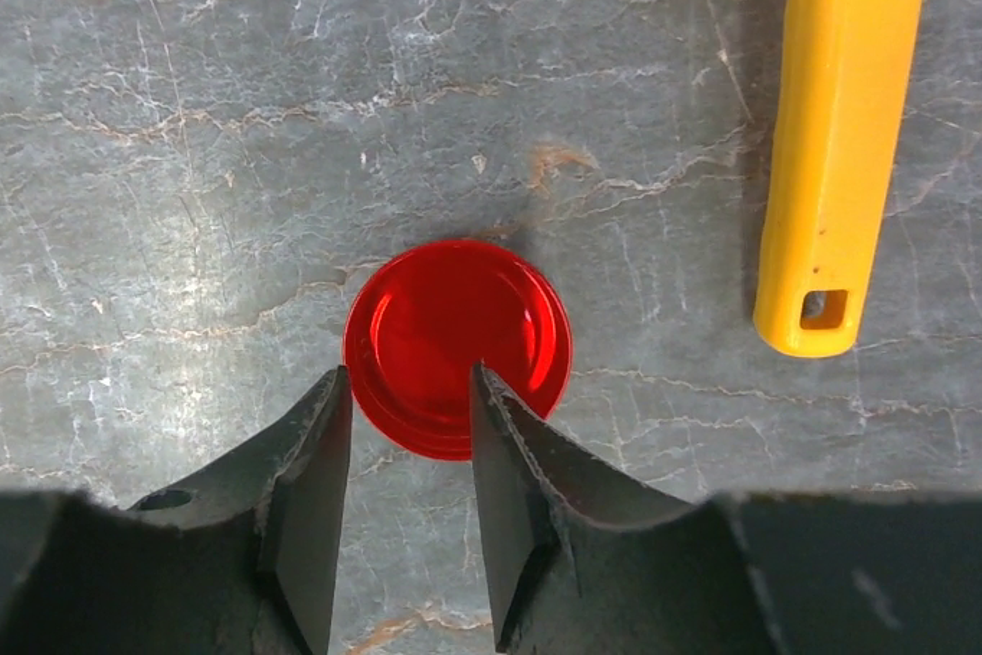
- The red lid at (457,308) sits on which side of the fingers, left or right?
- Hmm, right.
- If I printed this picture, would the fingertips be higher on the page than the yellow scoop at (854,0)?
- Nope.
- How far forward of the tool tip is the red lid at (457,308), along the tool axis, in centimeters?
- Close to 3.3 cm.
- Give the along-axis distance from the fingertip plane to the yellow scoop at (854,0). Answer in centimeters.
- 5.7 cm or so.
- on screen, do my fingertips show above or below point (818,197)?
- In the image, the fingertips are below point (818,197).
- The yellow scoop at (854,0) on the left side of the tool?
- nope
